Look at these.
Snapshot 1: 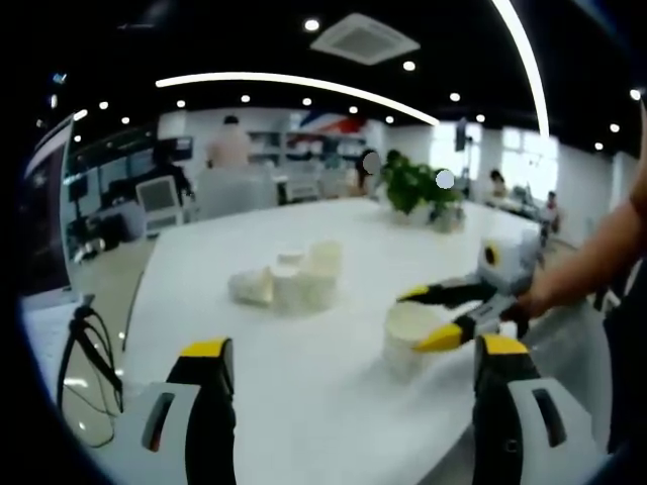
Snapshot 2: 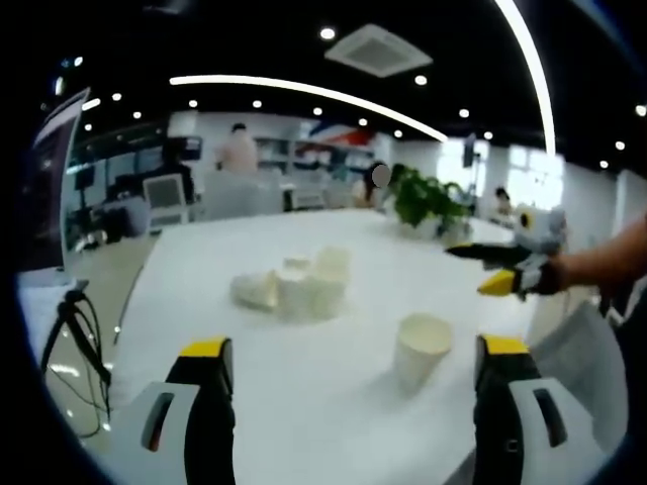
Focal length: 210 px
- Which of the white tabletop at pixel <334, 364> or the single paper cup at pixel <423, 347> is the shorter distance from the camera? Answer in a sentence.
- In this photo, of the white tabletop at pixel <334, 364> and the single paper cup at pixel <423, 347>, the one closer to the camera is the single paper cup.
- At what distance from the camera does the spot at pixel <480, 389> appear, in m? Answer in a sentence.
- The range from the camera to the spot at pixel <480, 389> is 0.06m.
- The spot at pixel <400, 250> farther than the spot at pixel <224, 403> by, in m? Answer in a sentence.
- The distance from the camera to the spot at pixel <400, 250> minus the distance to the spot at pixel <224, 403> comes out to 0.71m.
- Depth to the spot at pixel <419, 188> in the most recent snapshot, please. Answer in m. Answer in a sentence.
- Looking through the camera, the spot at pixel <419, 188> in the most recent snapshot is about 0.81m away.
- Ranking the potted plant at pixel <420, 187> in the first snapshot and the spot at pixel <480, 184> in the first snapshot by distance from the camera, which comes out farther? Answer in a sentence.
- Between the potted plant at pixel <420, 187> in the first snapshot and the spot at pixel <480, 184> in the first snapshot, the more distant from the lens is the spot at pixel <480, 184> in the first snapshot.
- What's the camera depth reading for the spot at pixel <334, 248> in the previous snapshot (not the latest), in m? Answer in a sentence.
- The estimated depth of the spot at pixel <334, 248> in the previous snapshot (not the latest) from the camera is 0.47m.
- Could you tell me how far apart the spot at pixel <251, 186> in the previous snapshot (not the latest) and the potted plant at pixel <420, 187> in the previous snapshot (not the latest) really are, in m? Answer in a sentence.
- The spot at pixel <251, 186> in the previous snapshot (not the latest) and the potted plant at pixel <420, 187> in the previous snapshot (not the latest) sit about 0.88m from each other.
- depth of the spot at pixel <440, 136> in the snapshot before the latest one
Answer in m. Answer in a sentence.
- Along the camera's viewing axis, the spot at pixel <440, 136> in the snapshot before the latest one is 4.91m out.
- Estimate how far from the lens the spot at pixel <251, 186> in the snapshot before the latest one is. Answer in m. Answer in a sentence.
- The z-distance from the camera to the spot at pixel <251, 186> in the snapshot before the latest one is 1.09m.
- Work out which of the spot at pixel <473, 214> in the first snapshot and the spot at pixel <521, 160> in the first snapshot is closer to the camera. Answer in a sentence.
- Between the spot at pixel <473, 214> in the first snapshot and the spot at pixel <521, 160> in the first snapshot, the lens is nearest to the spot at pixel <473, 214> in the first snapshot.
